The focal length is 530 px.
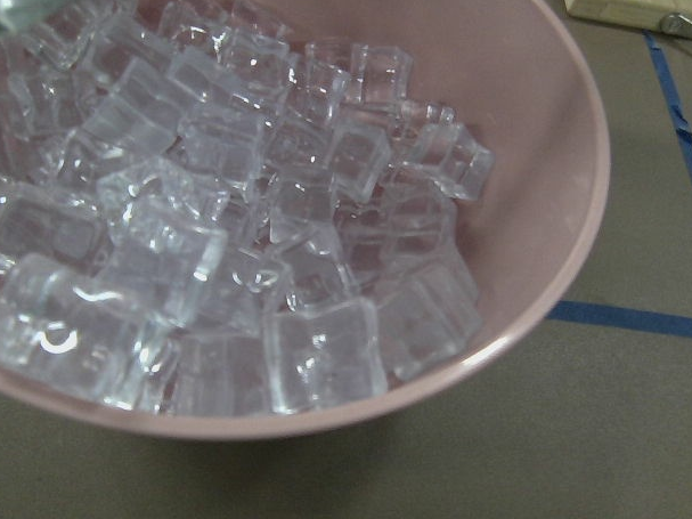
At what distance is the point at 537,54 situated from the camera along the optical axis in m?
0.175

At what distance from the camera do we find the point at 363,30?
0.710 feet

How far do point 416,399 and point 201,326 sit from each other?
0.198 feet

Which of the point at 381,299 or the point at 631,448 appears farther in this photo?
the point at 631,448

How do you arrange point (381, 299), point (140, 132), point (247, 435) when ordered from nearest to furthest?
point (247, 435), point (381, 299), point (140, 132)

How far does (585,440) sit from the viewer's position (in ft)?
0.678

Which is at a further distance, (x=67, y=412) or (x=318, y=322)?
(x=318, y=322)

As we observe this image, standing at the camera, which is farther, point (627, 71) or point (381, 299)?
point (627, 71)

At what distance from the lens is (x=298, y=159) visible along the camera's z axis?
192 mm

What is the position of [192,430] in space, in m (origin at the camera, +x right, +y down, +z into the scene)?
(-0.026, 0.029, 0.091)

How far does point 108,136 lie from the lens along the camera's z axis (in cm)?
17.6

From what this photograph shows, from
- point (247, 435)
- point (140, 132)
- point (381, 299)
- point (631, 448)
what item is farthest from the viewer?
point (631, 448)

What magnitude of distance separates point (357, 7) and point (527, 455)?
0.613 feet

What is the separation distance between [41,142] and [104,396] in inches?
4.28

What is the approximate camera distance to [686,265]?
0.849 ft

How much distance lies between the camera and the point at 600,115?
153 mm

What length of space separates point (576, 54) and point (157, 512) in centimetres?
19.8

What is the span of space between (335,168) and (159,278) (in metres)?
0.080

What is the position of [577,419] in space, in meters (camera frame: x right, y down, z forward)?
(0.093, 0.064, 0.211)

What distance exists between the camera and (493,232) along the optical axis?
175 mm

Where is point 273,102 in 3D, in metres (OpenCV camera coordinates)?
(-0.027, -0.059, 0.200)

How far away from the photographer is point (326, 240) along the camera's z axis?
169mm

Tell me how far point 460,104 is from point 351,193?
5.7 centimetres
